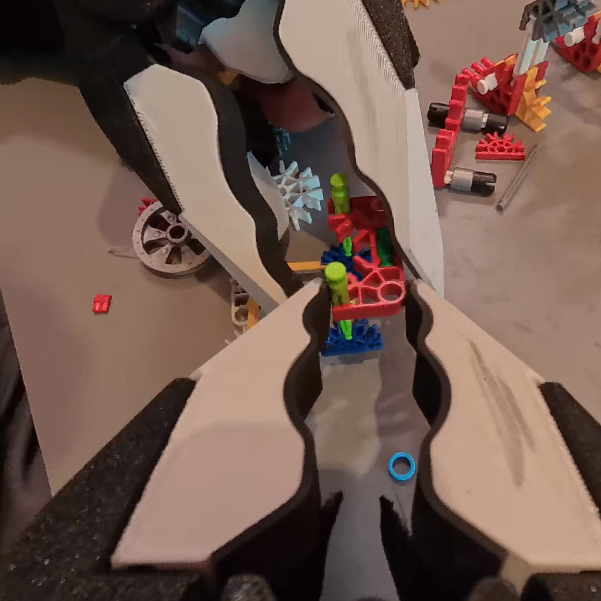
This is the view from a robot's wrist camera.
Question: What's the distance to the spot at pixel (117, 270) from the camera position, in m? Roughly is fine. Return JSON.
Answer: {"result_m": 0.23}

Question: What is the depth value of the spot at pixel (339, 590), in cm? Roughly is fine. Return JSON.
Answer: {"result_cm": 15}

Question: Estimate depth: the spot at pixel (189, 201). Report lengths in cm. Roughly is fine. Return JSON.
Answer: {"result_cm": 16}

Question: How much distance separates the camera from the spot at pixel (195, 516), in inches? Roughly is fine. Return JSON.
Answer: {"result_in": 3}

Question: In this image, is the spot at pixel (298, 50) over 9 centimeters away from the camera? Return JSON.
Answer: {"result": true}

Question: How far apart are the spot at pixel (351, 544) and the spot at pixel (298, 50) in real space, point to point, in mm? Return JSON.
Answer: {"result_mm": 153}

